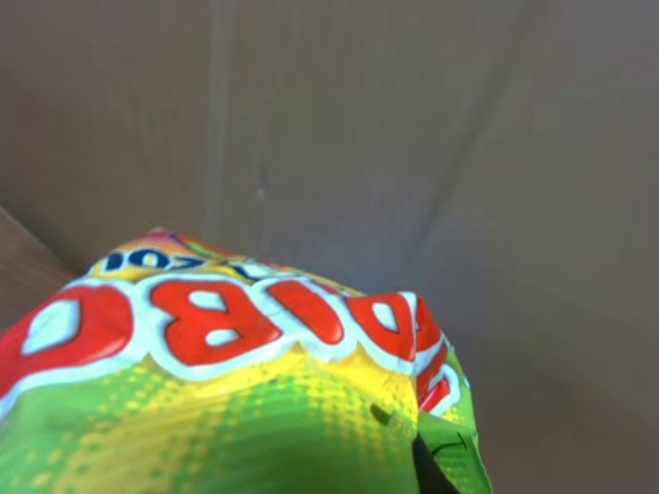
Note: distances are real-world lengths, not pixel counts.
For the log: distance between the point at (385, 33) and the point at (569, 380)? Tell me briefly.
Straight line: 0.175 m.
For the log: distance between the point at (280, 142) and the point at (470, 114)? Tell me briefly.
Straight line: 0.105 m.
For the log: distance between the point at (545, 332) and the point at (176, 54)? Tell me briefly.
Straight line: 0.243 m.
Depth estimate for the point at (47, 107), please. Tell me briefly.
0.371 m from the camera.
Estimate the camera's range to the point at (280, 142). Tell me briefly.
Estimated at 0.238 m.
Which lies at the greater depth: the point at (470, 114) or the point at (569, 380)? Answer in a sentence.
It's the point at (569, 380).
